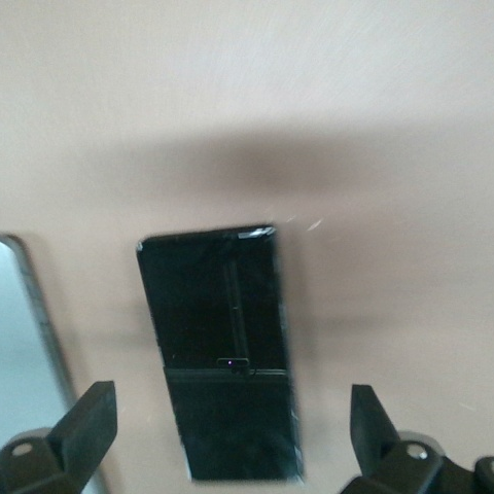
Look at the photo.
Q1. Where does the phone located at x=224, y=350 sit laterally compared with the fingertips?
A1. left 10 millimeters

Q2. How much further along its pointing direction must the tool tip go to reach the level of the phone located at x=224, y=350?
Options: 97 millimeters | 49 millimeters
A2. 49 millimeters

